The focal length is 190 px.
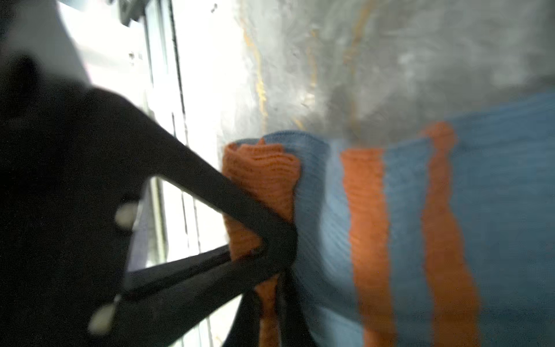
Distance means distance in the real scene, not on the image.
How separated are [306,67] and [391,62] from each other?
0.113 feet

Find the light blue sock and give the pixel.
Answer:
[402,210]

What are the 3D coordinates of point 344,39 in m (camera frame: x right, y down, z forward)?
(0.031, -0.049, 0.079)

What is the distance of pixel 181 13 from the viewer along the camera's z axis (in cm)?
15.5

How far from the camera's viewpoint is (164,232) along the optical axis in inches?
7.19

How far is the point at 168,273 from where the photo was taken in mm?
66

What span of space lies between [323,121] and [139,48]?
0.706 ft

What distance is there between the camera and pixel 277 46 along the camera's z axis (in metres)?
0.100

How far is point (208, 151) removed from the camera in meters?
0.139

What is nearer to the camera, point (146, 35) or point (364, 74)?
point (364, 74)

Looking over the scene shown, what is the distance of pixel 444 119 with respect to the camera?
61 mm

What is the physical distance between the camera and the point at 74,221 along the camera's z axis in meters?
0.040

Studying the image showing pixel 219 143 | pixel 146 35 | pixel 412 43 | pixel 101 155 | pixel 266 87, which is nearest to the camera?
pixel 101 155

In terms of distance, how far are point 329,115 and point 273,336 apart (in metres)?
0.087

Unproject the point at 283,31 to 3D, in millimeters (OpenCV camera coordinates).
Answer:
(8, -64, 97)

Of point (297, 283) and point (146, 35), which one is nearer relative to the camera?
point (297, 283)

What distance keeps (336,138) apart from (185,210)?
0.131m

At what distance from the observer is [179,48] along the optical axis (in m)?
0.159
